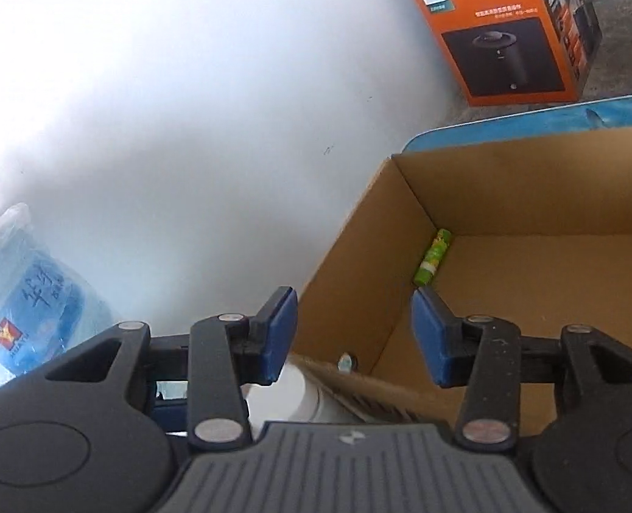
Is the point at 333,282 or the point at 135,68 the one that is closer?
the point at 333,282

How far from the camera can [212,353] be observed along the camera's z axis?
3.32 inches

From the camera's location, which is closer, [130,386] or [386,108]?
[130,386]

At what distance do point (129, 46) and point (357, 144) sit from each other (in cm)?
68.7

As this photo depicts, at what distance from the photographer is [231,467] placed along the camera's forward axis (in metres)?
0.055

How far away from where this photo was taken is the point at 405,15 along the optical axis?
1.344 metres

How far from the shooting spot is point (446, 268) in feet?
1.443

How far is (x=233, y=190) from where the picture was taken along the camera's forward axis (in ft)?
3.385

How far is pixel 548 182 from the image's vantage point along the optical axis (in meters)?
0.339

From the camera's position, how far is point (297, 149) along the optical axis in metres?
1.135

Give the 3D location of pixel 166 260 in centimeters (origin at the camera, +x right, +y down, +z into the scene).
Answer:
(-32.3, 1.5, 94.7)

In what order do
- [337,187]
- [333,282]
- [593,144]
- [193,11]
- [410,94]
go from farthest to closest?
1. [410,94]
2. [337,187]
3. [193,11]
4. [333,282]
5. [593,144]

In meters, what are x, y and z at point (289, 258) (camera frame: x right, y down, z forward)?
(-0.067, 0.005, 1.154)

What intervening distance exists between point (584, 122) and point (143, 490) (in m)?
0.553

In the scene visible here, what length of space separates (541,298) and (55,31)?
0.937m

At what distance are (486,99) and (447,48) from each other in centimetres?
23.2

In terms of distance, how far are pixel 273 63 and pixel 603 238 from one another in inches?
36.49

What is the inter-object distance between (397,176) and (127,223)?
2.163 feet

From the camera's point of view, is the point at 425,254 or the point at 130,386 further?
the point at 425,254

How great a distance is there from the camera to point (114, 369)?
0.076 meters

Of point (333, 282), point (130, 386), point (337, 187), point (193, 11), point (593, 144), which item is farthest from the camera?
point (337, 187)

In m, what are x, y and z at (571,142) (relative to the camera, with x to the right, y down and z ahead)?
(0.194, -0.082, 0.299)

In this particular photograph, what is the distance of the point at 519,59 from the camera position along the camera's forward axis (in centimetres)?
120.2
